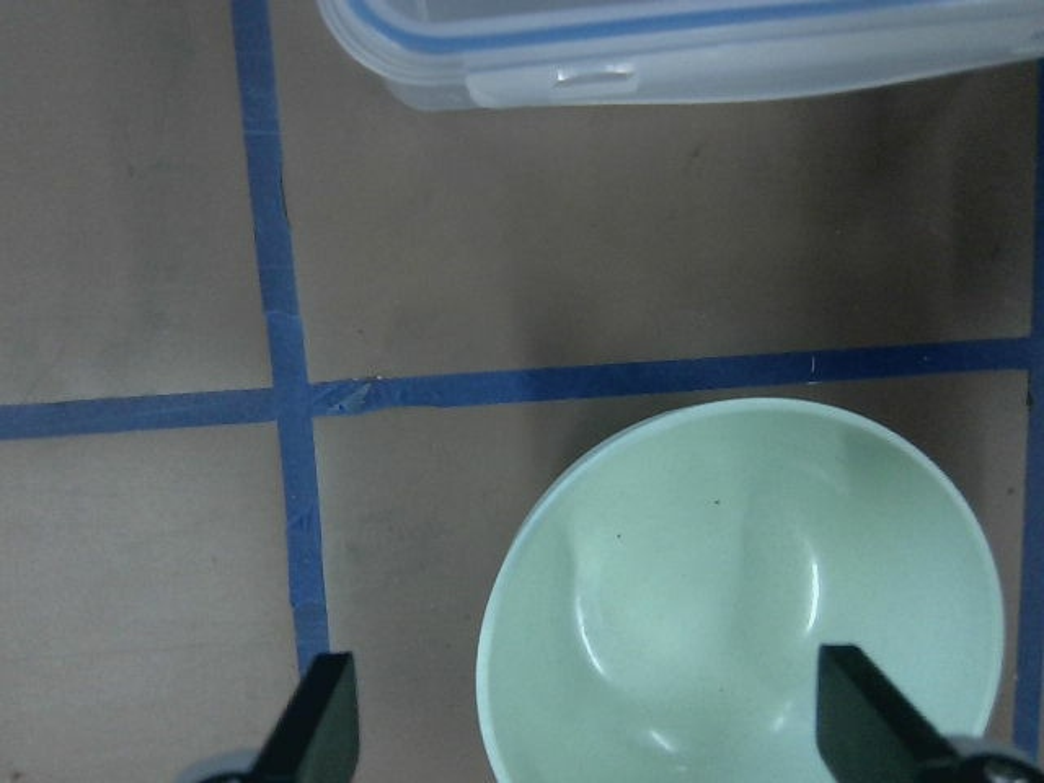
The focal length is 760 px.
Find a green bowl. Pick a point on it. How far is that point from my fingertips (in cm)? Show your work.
Where the fingertips would meet: pixel (581, 664), depth ~ 16.0 cm
Green bowl: pixel (729, 537), depth ~ 23.6 cm
Forward = object depth - fingertip depth = 23.6 - 16.0 = 7.6 cm
Right of the fingertips ~ 5.2 cm
Down from the fingertips ~ -1.2 cm
Distance = sqrt(forward**2 + right**2 + down**2) = sqrt(7.6**2 + 5.2**2 + (-1.2)**2) = 9.3 cm
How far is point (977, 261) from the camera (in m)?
0.236
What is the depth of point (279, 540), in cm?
22.8
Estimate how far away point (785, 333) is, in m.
0.234
